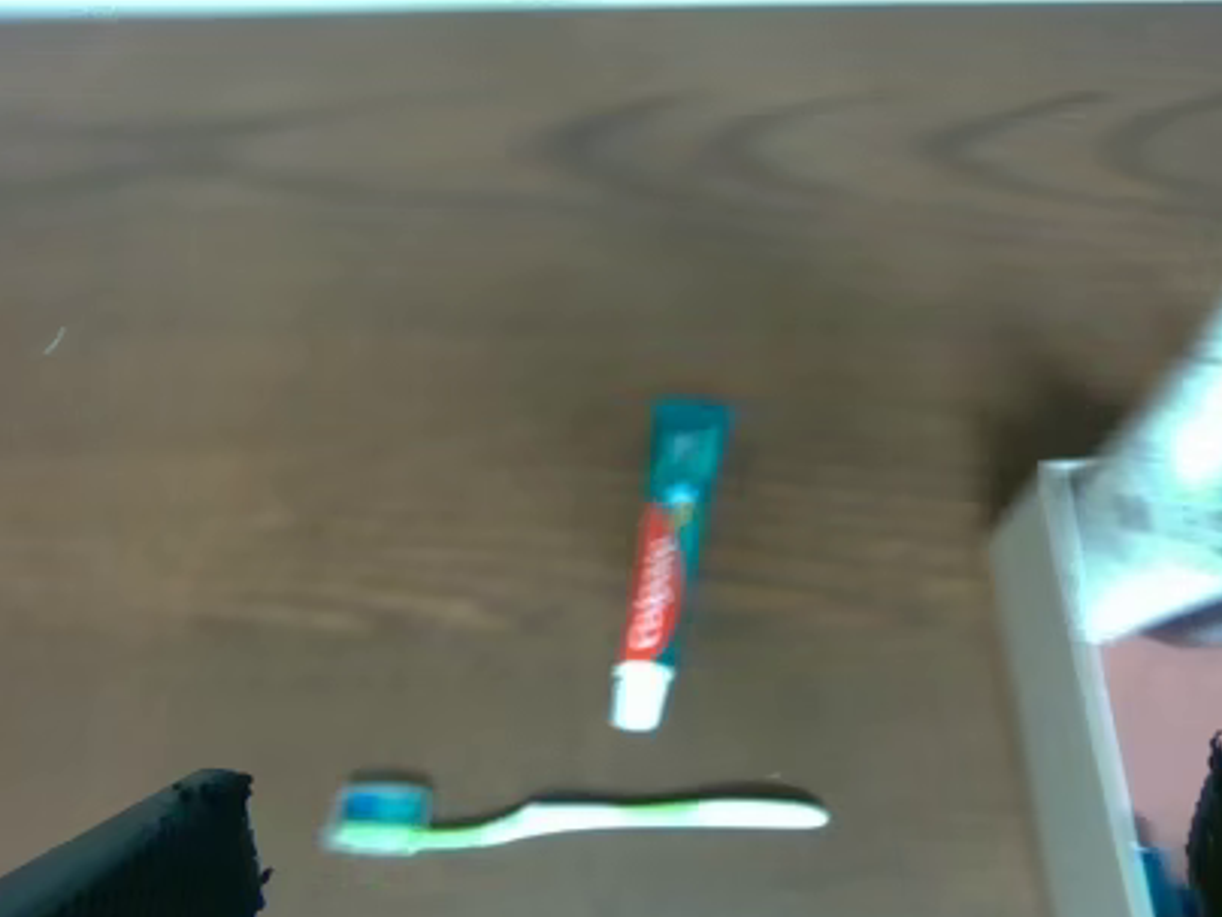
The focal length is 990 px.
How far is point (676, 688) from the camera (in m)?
0.41
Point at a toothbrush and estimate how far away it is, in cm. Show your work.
Location: (379, 824)
Edges: (331, 818), (827, 818)
Size in pixels = 827 − 331 = 496 px
Real size ≈ 19.2 cm
Distance = focal length × real size / size in pixels = 990 × 19.2 / 496 = 38.3 cm
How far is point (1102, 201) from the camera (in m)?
0.49
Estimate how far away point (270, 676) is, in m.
0.41
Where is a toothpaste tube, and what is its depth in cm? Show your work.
Location: (688, 419)
Edges: (644, 730), (694, 401)
Size in pixels = √((694 − 644)² + (730 − 401)²) = 333 px
Real size ≈ 14.7 cm
Distance = focal length × real size / size in pixels = 990 × 14.7 / 333 = 43.7 cm
